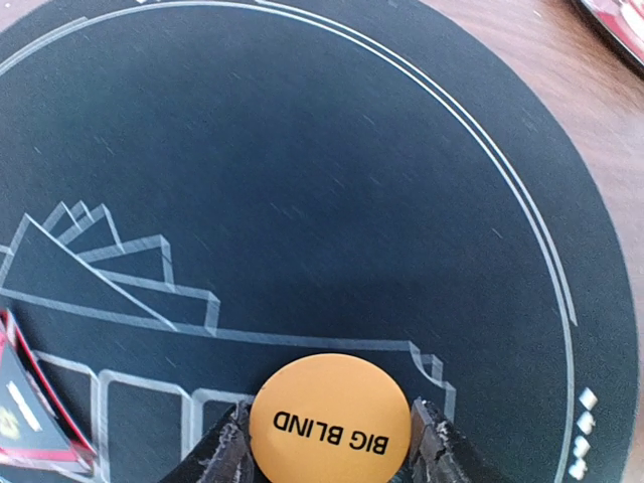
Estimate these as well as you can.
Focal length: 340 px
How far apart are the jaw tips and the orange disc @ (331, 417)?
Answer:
6 millimeters
